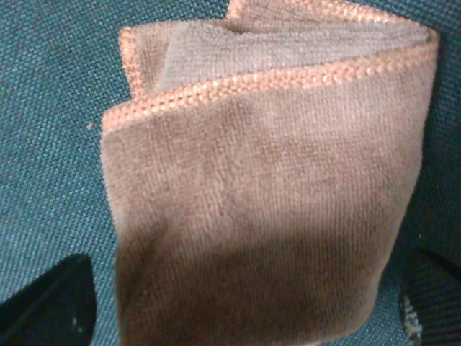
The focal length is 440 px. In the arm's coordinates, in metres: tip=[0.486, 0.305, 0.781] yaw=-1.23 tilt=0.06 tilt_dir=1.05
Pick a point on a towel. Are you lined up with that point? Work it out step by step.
Towel: pixel (266, 202)
Spot straight below the gripper: (247, 281)
Error right in the image: about 0.006 m
Error up in the image: about 0.023 m
Image right, in the arm's axes = (cos(yaw), sin(yaw)) = (cos(-1.23), sin(-1.23)) = (0.334, -0.942)
Image up, in the arm's axes = (-sin(yaw), cos(yaw)) = (0.942, 0.334)
Move = error right * image right + error up * image up = 0.006 * (0.334, -0.942) + 0.023 * (0.942, 0.334) = (0.024, 0.002) m
New position = tip + move = (0.486, 0.305) + (0.024, 0.002) = (0.510, 0.307) m
Length of the move = sqrt(0.024^2 + 0.002^2) = 0.024 m
Lined up (within 0.02 m)? 0.024 >= 0.02, so no
